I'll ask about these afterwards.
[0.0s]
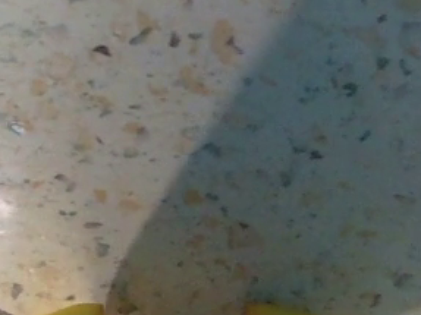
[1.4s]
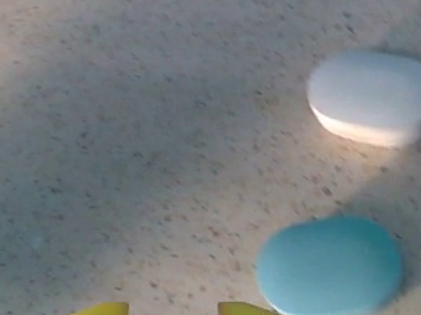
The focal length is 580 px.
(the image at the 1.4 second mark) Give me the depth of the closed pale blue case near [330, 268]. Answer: 24.3 centimeters
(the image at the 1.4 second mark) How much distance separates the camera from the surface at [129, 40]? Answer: 37.4 centimeters
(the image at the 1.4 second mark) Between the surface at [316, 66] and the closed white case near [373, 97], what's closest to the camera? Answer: The closed white case near [373, 97]
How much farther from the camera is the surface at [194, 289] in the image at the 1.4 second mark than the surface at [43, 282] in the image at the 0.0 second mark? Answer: 19.5 centimeters
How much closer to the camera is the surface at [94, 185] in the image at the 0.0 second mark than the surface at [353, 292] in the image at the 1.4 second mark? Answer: 15.2 centimeters
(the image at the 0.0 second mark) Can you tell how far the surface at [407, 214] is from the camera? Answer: 8.5 centimeters
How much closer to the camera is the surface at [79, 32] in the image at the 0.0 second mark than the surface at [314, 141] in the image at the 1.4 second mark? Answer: 22.3 centimeters
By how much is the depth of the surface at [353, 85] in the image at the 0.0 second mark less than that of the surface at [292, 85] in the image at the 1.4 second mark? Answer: 23.9 centimeters
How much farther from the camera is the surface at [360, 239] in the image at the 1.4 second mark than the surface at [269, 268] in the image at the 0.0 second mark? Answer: 15.4 centimeters
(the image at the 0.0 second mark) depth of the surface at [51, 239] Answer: 8.8 centimeters
